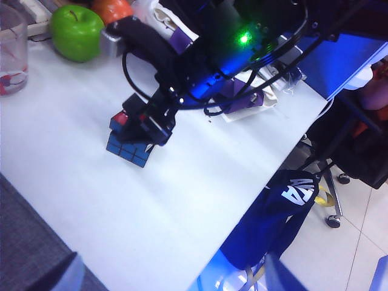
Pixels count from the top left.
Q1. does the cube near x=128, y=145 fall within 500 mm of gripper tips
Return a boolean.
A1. true

